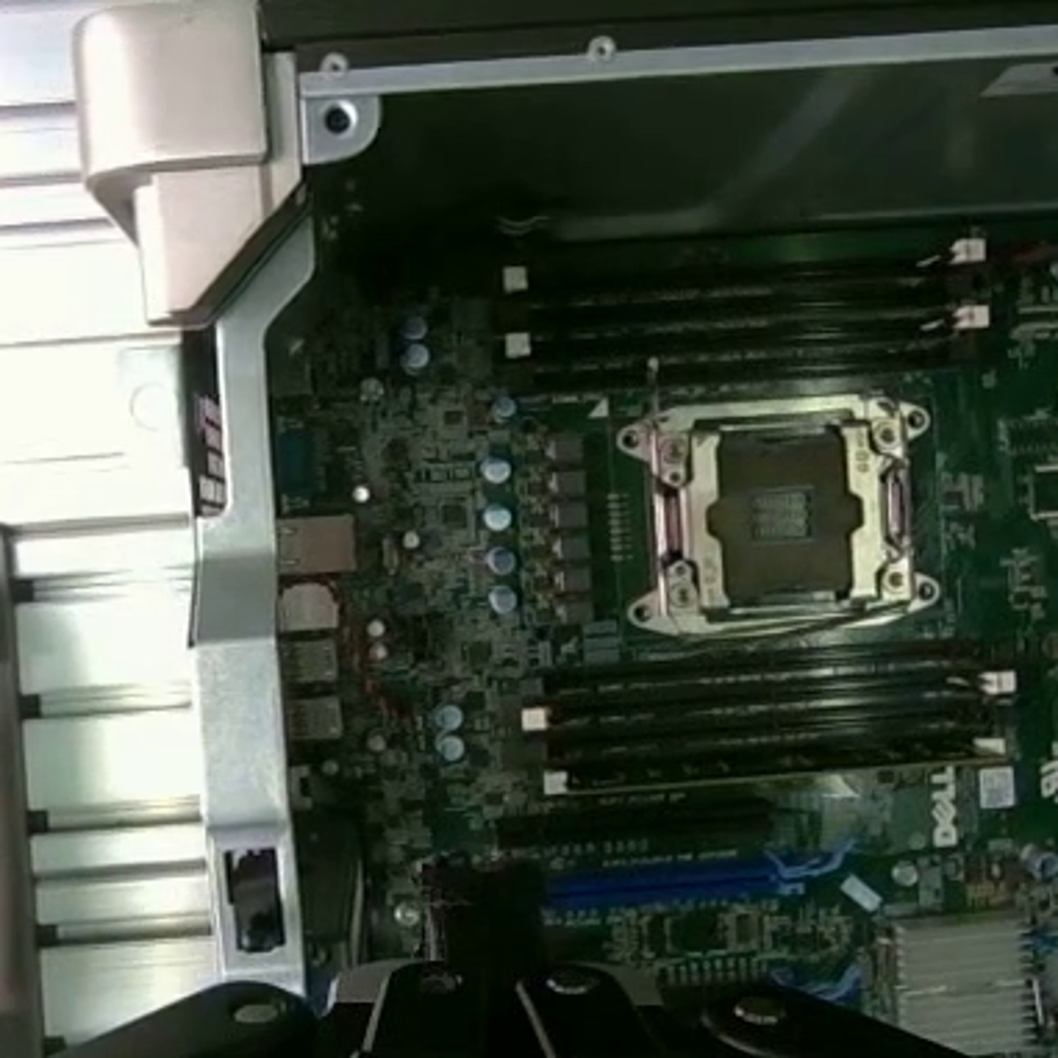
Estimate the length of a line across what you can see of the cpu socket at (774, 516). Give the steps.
Actual span ≈ 8.3 cm
Endpoints: (653, 525), (908, 508)
Apparent span = √((908 − 653)² + (525 − 508)²) = 256 px
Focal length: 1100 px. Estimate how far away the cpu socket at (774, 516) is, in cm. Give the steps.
Distance from the camera = focal length × actual span / apparent span = 1100 × 8.3 / 256 = 35.7 cm
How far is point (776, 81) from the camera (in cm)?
21.5
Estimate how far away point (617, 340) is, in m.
0.346
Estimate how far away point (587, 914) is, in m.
0.356
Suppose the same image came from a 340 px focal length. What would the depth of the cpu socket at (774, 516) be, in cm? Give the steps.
Distance from the camera = focal length × actual span / apparent span = 340 × 8.3 / 256 = 11.0 cm
